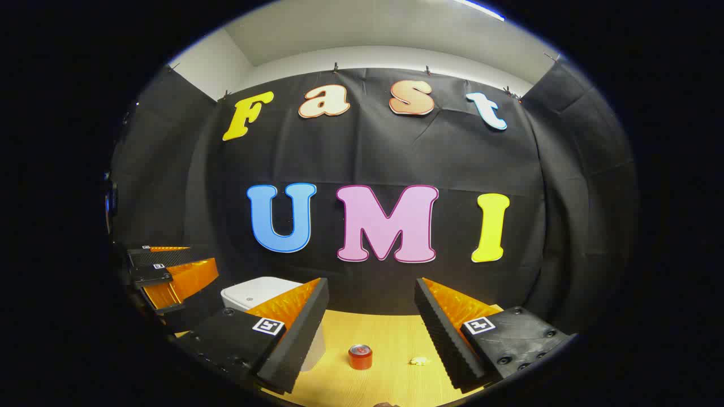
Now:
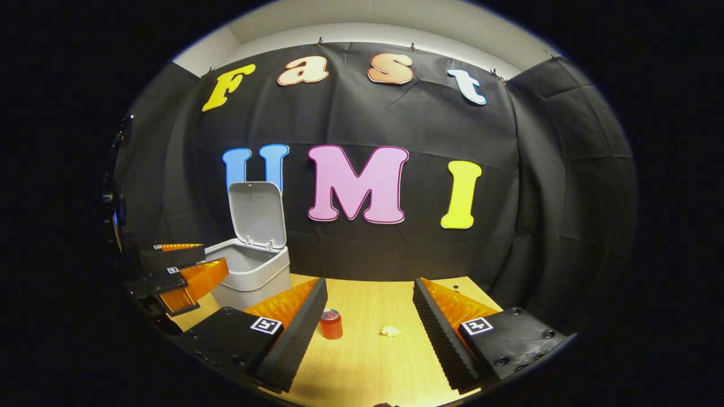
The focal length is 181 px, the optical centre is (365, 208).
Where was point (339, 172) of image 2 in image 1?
[368, 213]
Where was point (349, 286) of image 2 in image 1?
[377, 322]
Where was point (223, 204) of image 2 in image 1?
[250, 242]
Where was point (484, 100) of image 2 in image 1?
[504, 124]
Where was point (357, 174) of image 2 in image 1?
[387, 215]
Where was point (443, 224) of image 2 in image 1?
[474, 258]
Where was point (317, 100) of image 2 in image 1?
[341, 134]
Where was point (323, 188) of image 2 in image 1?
[353, 230]
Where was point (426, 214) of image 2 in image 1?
[457, 250]
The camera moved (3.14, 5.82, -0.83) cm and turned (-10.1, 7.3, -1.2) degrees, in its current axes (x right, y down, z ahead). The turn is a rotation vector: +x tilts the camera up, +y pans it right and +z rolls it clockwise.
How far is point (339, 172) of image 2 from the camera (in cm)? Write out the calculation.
Same point in image 1: (368, 213)
Lens distortion: small
Corrected for the turn = (368, 213) rotated by (10.1, -7.3, 1.2) degrees = (345, 181)
Disparity in y = 181 − 172 = 9 px, too small to triangulate
Estimated depth ≈ 71.5 cm
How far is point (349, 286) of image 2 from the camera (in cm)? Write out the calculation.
Same point in image 1: (377, 322)
Lens distortion: too large to triangulate
Estimated depth ≈ 79.9 cm
